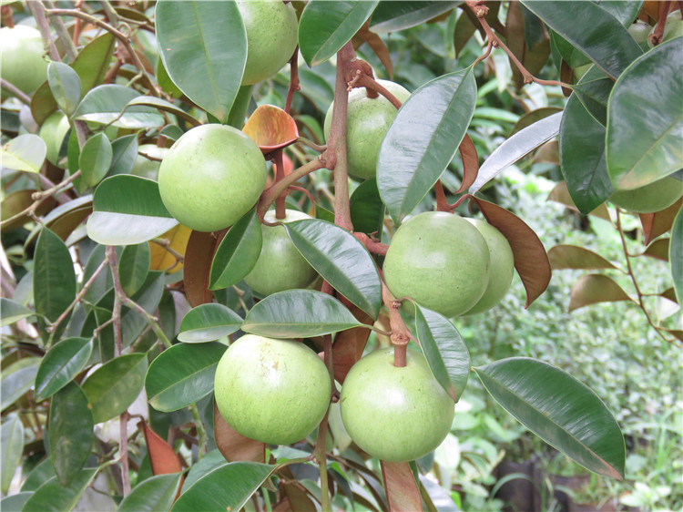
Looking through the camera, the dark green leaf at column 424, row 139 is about 57.7 centimetres away.
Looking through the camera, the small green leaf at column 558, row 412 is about 58.9 centimetres away.
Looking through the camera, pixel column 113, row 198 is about 70.2 centimetres away.
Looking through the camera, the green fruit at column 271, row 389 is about 59.2 centimetres away.
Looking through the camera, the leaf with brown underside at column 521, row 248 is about 69.7 centimetres away.
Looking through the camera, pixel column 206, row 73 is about 57.9 centimetres away.
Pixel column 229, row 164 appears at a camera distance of 60.9 centimetres.
